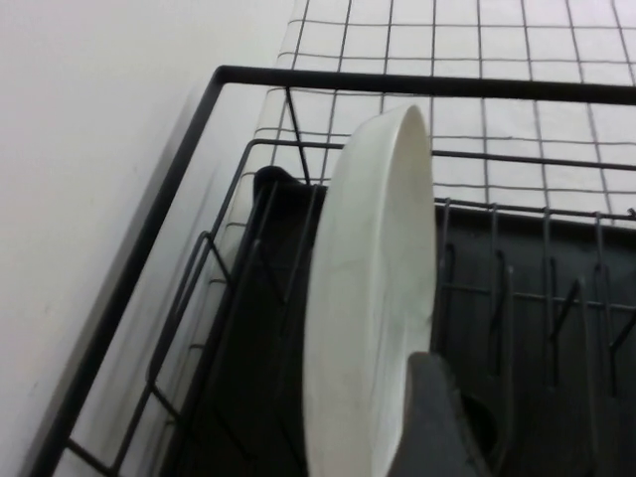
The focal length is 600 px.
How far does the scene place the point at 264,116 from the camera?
46.8cm

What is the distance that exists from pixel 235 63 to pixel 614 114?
281 millimetres

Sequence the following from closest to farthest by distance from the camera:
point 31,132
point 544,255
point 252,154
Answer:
point 31,132 < point 544,255 < point 252,154

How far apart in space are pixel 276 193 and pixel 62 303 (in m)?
0.185

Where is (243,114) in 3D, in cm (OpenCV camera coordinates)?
(-5.5, -9.3, 43.3)

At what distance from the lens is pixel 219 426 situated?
12.57 inches

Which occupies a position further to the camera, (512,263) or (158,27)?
(512,263)

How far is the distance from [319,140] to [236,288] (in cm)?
14.8

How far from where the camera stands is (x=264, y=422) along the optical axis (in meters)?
0.317

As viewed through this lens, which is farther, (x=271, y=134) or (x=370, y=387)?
(x=271, y=134)

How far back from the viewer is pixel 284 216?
39.3 cm

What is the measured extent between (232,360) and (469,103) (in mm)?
276

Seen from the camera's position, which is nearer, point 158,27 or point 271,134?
point 158,27

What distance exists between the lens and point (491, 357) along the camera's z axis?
1.086 feet

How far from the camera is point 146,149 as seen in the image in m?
0.287

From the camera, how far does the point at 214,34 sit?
0.359 m

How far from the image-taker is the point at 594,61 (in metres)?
0.475

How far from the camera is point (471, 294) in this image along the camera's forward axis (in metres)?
0.354

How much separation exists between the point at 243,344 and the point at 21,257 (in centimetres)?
16.0

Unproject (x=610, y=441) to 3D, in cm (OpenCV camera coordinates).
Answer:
(14.2, 9.7, 29.8)

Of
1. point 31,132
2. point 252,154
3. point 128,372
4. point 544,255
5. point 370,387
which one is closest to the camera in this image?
point 370,387

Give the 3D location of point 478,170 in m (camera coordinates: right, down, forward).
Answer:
(0.113, -0.053, 0.432)

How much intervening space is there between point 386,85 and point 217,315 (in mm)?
161
